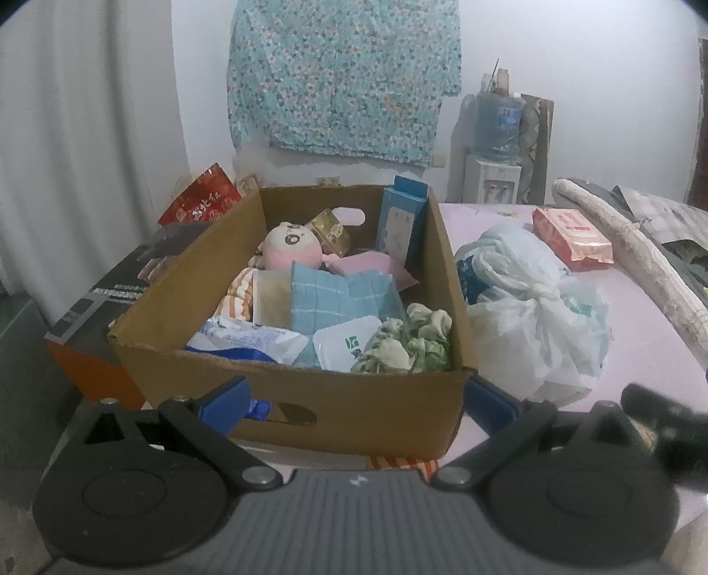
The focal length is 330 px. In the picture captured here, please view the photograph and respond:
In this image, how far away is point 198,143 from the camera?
54.15 inches

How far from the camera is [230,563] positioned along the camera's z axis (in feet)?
0.113

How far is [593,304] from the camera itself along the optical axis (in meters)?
0.291

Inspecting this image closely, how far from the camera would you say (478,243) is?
37.6 centimetres

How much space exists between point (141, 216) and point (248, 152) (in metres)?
0.779

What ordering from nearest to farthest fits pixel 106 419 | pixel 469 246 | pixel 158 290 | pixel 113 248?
1. pixel 106 419
2. pixel 158 290
3. pixel 469 246
4. pixel 113 248

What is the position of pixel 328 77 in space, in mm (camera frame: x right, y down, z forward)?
(-177, -1235, 1559)

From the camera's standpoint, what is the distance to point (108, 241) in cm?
115.1

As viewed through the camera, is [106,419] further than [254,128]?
No

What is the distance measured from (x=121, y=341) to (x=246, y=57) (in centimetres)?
192.1

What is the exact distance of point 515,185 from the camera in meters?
1.674

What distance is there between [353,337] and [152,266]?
0.593m

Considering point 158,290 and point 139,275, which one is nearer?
point 158,290

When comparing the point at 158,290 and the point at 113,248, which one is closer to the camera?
the point at 158,290

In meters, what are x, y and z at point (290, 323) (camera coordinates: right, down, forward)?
(-0.078, 0.030, 0.371)

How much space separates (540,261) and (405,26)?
5.934 ft

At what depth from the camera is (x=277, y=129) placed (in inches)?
67.46

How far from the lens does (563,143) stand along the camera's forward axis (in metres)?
1.630

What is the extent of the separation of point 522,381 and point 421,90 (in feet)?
5.982

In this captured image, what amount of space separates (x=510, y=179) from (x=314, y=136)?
115.4 centimetres

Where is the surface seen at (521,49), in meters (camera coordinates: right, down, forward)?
(0.951, -1.453, 1.355)

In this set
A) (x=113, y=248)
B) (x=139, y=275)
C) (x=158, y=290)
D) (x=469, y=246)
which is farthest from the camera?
(x=113, y=248)

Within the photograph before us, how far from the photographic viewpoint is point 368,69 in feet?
5.032
